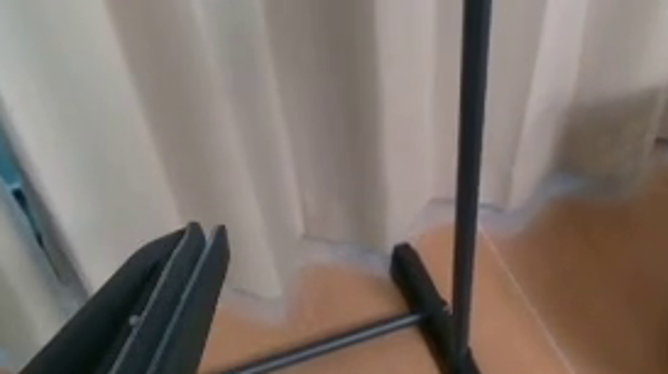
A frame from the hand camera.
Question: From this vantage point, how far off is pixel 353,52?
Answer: Estimated at 0.909 meters.

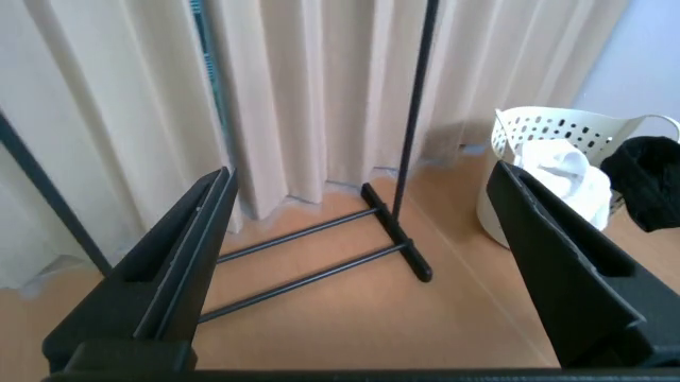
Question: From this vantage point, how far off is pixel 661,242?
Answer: Estimated at 1.105 meters.

